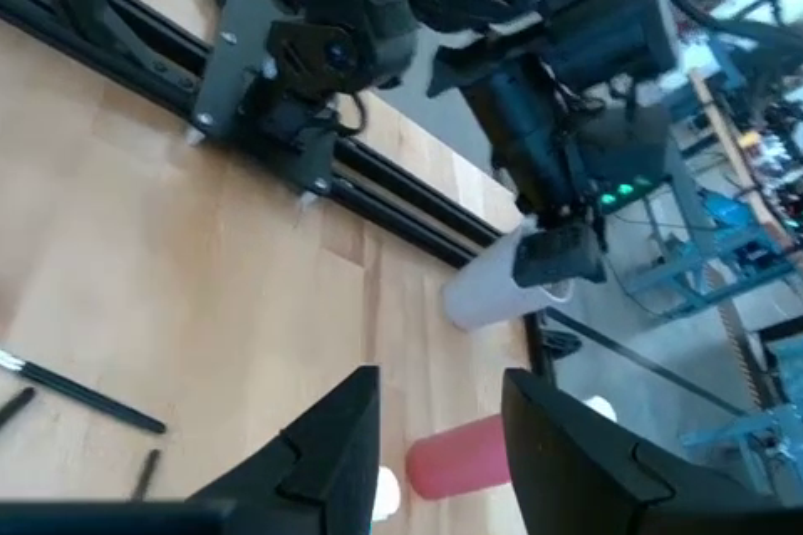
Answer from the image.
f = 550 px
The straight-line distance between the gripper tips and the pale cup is 41.6cm.
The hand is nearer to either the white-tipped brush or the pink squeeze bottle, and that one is the white-tipped brush.
